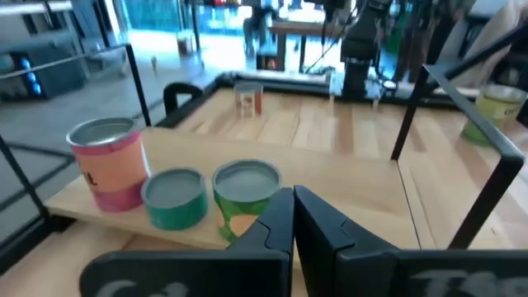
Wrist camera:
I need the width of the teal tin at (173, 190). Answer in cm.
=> Probably around 5.8 cm.
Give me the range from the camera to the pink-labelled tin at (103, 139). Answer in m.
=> 0.270 m.
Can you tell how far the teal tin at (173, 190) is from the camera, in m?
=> About 0.282 m from the camera.
